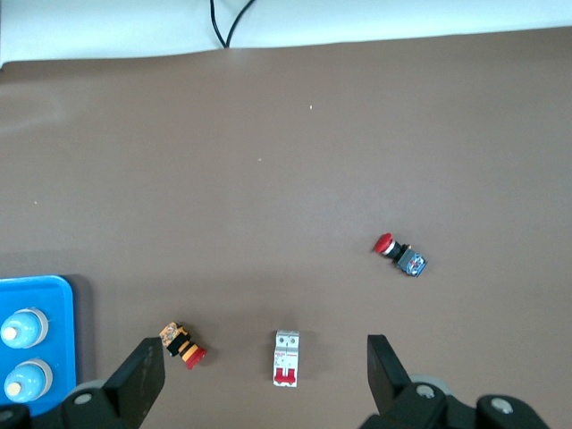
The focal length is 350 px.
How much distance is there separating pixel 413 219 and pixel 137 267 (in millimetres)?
479

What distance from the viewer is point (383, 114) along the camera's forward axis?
596mm

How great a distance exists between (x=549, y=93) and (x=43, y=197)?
2.950ft

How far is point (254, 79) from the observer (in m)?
0.609

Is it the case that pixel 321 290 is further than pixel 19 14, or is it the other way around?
pixel 19 14

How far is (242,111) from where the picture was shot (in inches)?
23.84

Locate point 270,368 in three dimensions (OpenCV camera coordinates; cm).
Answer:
(-2.9, 25.5, 57.4)

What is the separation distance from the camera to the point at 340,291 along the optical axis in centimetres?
57.8

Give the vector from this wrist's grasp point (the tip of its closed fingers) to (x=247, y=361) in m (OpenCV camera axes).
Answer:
(-0.058, 0.184, 0.413)

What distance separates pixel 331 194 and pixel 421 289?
0.218 m

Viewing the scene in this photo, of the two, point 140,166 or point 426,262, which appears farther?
point 140,166

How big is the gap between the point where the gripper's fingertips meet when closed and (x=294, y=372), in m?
0.384

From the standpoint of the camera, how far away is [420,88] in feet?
1.956

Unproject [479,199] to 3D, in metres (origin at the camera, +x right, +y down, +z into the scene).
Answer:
(0.323, -0.027, 0.579)

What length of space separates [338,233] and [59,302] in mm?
494

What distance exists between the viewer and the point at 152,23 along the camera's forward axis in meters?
0.621

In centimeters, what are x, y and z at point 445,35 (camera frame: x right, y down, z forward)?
(27.6, -31.7, 60.0)

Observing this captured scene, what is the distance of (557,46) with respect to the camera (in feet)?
1.936

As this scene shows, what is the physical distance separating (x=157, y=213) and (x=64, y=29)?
15.15 inches

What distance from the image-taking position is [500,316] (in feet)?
1.853

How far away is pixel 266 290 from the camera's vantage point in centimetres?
58.3

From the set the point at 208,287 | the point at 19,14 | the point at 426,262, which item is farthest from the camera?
the point at 19,14

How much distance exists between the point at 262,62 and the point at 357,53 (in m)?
0.167

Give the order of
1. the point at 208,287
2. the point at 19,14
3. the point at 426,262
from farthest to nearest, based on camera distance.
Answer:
the point at 19,14 > the point at 208,287 > the point at 426,262

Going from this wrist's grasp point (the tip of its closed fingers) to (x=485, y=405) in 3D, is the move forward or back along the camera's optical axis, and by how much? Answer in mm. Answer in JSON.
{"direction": "back", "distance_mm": 68}

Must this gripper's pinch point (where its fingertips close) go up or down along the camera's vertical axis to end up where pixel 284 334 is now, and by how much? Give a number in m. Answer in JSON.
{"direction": "down", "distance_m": 0.127}
